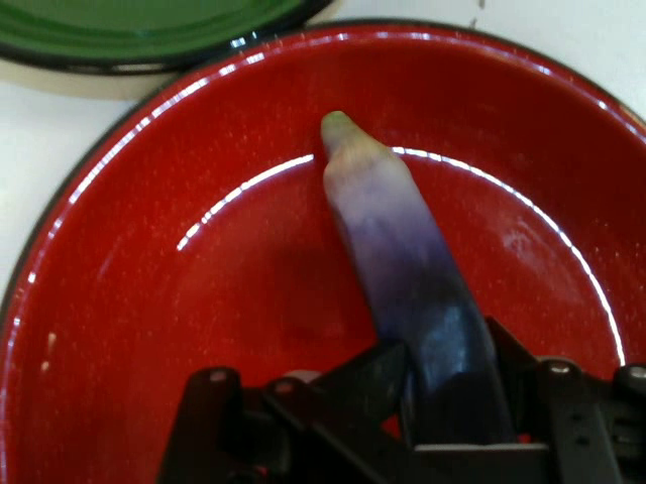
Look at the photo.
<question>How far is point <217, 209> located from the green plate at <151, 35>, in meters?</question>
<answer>Best guess: 0.06 m.</answer>
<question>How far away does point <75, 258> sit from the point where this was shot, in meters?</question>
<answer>Roughly 0.19 m from the viewpoint.</answer>
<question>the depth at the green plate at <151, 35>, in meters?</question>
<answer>Estimated at 0.21 m.</answer>
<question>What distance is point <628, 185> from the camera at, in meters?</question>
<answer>Maybe 0.21 m.</answer>
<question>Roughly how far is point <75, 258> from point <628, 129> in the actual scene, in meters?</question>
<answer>Roughly 0.18 m.</answer>
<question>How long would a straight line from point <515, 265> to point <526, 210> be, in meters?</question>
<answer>approx 0.02 m</answer>
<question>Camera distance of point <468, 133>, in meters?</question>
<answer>Roughly 0.23 m from the viewpoint.</answer>
